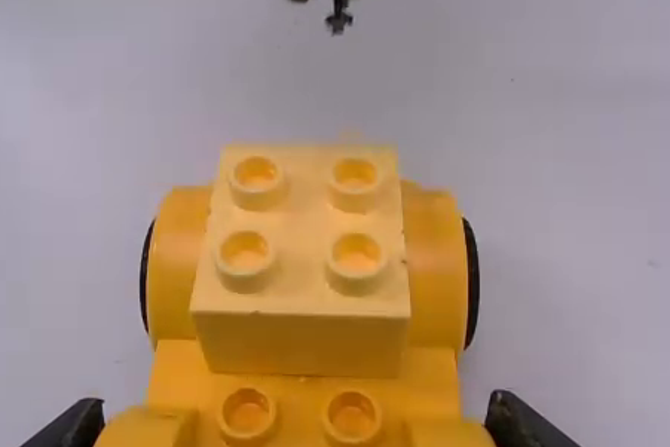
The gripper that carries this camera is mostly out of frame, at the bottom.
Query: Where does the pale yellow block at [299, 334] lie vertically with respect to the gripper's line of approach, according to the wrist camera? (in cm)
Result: up by 1.9
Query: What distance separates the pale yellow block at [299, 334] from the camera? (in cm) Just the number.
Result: 8.7
